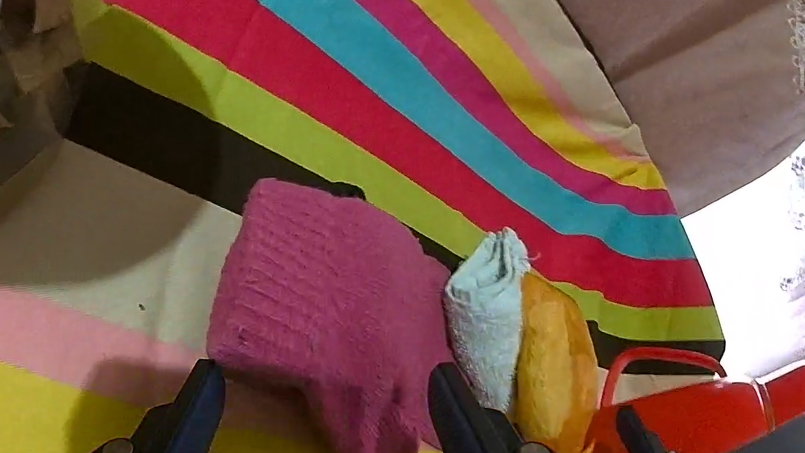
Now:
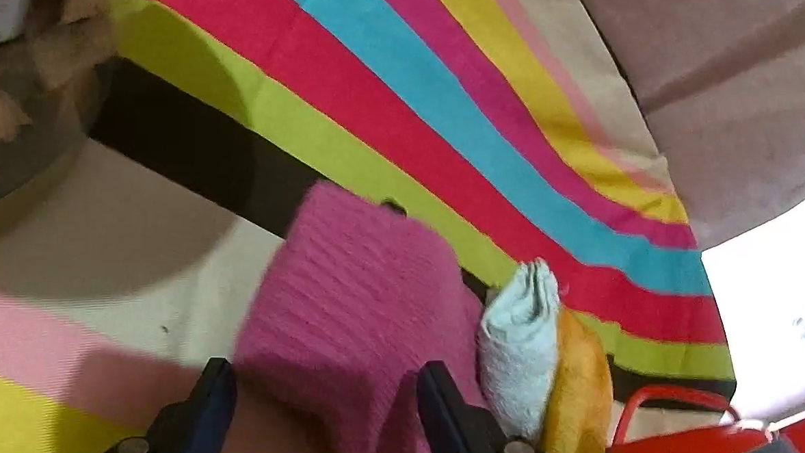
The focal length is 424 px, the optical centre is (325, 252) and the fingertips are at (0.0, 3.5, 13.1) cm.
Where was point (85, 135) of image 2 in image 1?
[59, 135]
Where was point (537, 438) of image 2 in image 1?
[512, 402]
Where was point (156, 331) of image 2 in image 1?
[134, 309]
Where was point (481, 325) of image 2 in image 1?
[446, 290]
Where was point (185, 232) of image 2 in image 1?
[157, 218]
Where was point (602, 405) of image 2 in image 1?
[579, 367]
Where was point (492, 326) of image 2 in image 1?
[456, 289]
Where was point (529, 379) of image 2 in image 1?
[497, 340]
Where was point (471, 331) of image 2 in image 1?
[438, 298]
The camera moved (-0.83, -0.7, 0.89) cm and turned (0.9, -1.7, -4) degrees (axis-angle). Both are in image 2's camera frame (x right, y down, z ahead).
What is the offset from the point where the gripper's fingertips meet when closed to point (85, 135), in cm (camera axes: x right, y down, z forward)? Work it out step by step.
In image 1: (59, 135)
Lens distortion: too large to triangulate
Depth by eye ≈ 11.8 cm
Right of the camera ≈ -7.8 cm
Down from the camera ≈ -3.8 cm
From the fingertips = (right, down, depth) - fingertips = (-7.8, -3.8, 11.8) - (0.0, 3.5, 13.1) = (-7.8, -7.3, -1.3) cm
Between the fingers? no
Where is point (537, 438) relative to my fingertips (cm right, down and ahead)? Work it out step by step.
In image 1: (512, 402)
Lens distortion: too large to triangulate
Depth by eye ≈ 16.7 cm
Right of the camera ≈ 9.9 cm
Down from the camera ≈ 8.7 cm
From the fingertips = (right, down, depth) - fingertips = (9.9, 8.7, 16.7) - (0.0, 3.5, 13.1) = (9.9, 5.2, 3.6) cm
Between the fingers? no
